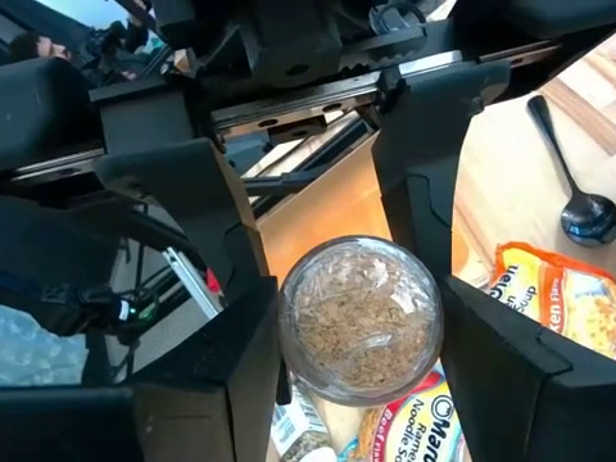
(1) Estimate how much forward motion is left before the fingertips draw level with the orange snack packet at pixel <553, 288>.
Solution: 19.5 cm
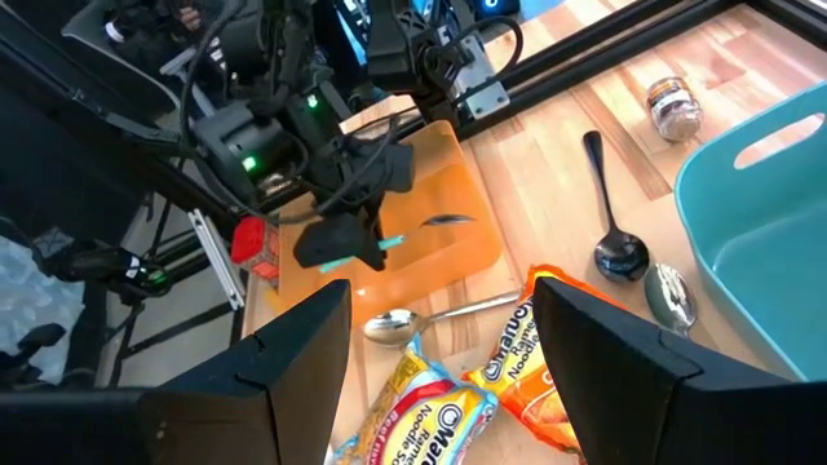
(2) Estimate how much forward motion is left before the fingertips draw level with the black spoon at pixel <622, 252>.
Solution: 24.5 cm
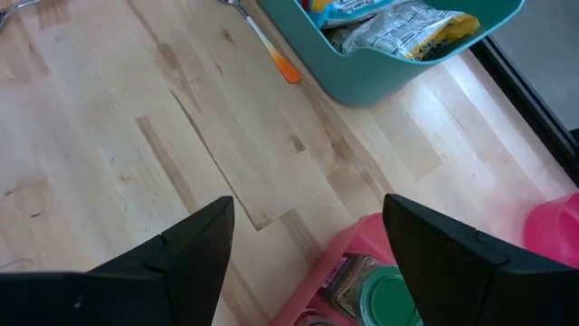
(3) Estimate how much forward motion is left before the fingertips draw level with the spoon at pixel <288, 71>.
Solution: 24.6 cm
